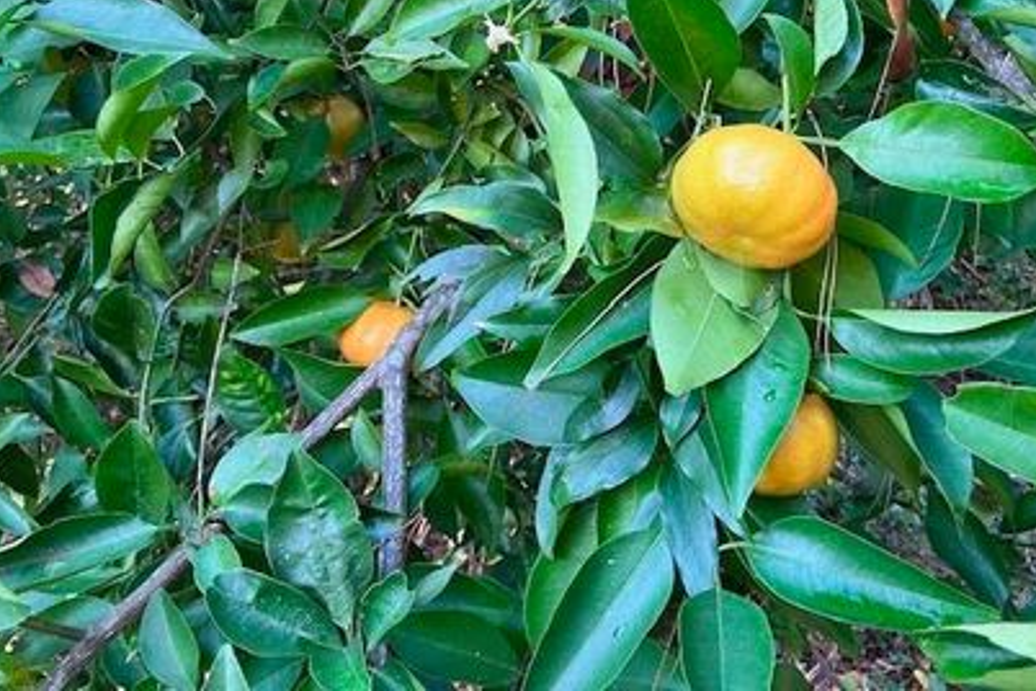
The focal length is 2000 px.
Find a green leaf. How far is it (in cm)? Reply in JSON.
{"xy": [854, 578], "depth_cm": 81.2}
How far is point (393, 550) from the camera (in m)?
0.904
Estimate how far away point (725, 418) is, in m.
0.796
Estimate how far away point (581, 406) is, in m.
0.868
